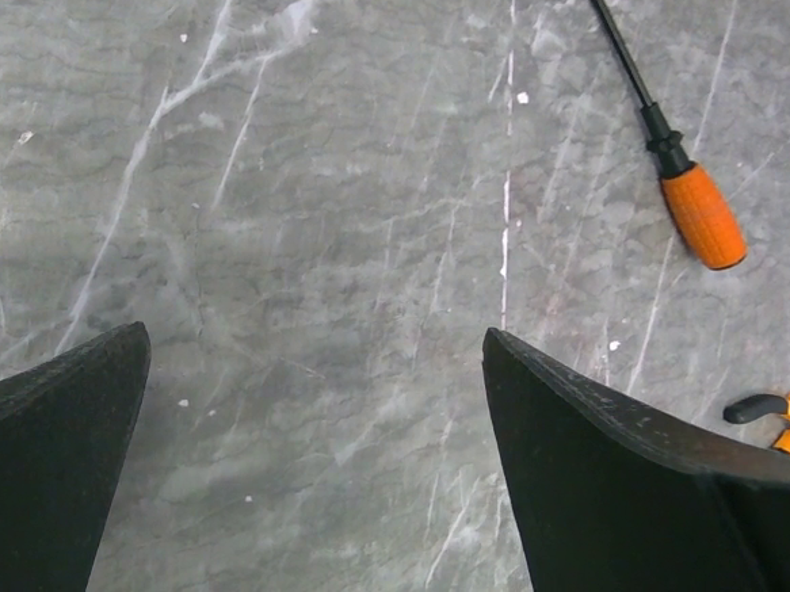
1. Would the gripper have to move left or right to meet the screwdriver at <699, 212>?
right
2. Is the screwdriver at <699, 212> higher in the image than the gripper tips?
yes
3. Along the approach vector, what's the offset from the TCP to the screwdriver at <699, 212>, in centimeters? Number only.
15.2
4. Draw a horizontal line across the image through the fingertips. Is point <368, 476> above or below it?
below
